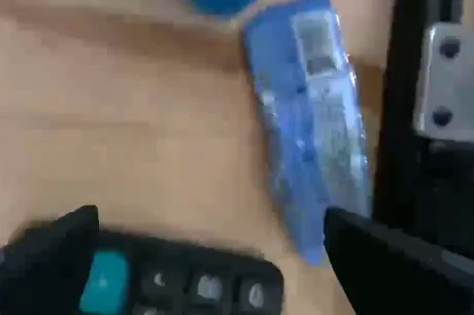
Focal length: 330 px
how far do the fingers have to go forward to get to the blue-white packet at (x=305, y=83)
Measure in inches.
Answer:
2.5 inches from the fingertips.
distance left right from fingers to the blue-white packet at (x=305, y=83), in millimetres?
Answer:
Just about 43 millimetres right.
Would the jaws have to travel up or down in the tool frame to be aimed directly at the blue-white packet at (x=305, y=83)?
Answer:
Go up.
